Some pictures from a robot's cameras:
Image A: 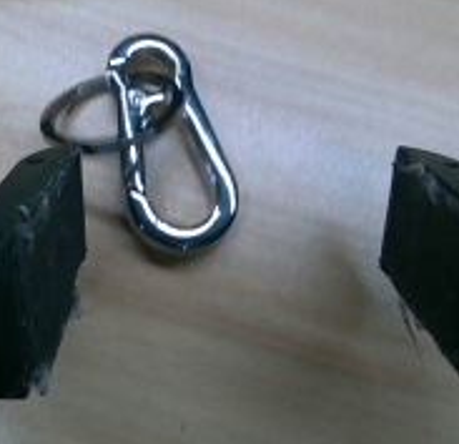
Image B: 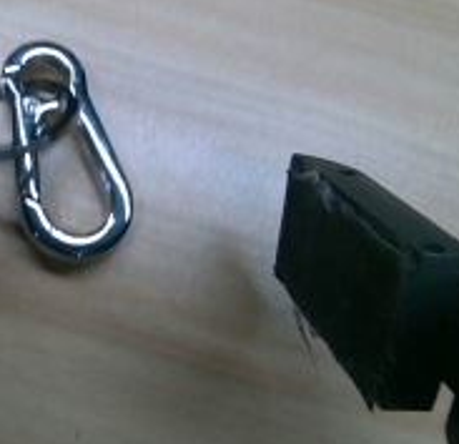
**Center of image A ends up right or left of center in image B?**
Left.

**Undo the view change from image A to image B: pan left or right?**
Left.

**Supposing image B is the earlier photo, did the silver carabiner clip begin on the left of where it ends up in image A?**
Yes.

